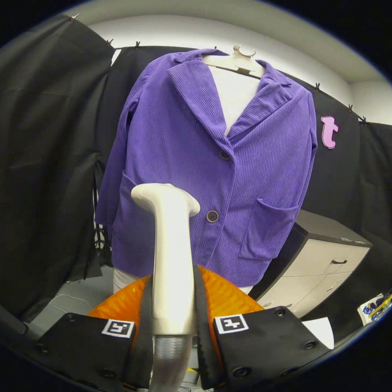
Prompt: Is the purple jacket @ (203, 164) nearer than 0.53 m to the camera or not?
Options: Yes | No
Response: Yes

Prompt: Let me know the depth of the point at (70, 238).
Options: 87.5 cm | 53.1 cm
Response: 87.5 cm

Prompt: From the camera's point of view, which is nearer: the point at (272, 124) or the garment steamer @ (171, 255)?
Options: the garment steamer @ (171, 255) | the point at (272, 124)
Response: the garment steamer @ (171, 255)

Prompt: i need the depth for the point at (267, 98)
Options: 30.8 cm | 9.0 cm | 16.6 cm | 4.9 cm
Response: 30.8 cm

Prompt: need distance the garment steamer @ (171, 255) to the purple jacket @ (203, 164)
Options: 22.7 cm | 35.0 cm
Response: 22.7 cm

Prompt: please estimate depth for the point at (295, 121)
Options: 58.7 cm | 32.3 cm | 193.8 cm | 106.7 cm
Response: 32.3 cm

